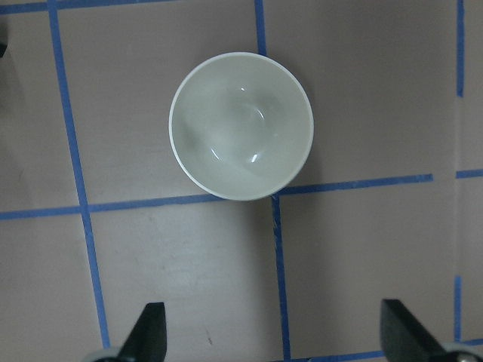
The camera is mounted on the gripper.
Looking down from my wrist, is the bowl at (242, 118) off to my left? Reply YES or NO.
YES.
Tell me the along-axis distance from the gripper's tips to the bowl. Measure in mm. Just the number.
282
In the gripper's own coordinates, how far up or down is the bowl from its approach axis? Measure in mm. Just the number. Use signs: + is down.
-104
